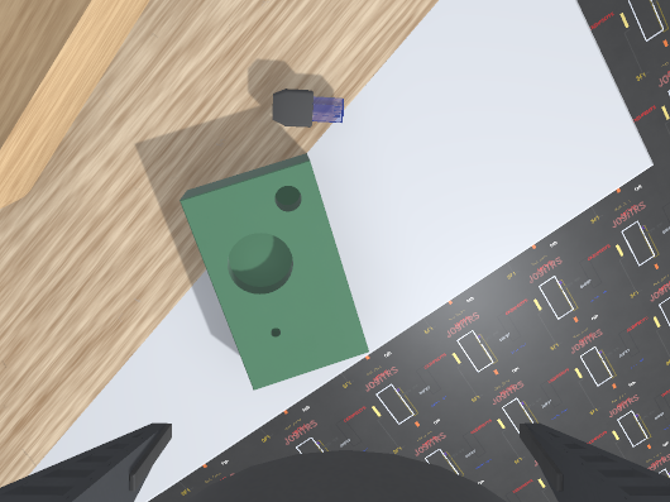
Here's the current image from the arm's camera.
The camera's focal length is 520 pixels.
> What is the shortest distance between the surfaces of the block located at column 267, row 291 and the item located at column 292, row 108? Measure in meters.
0.014 m
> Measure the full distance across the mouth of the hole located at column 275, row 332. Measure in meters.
0.005 m
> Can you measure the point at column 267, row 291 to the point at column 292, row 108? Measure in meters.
0.090 m
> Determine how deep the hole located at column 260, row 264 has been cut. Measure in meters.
0.009 m
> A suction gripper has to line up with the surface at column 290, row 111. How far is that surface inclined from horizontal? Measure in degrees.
2 deg
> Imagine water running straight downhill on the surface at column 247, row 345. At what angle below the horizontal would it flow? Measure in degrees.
0 deg
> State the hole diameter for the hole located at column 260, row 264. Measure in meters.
0.031 m
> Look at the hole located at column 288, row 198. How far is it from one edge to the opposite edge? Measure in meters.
0.013 m
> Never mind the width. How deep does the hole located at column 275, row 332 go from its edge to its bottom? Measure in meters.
0.006 m
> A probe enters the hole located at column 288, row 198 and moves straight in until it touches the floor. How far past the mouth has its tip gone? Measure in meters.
0.013 m
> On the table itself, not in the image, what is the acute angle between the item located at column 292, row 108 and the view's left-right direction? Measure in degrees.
3 deg
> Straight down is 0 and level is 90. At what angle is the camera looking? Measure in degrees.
20 deg
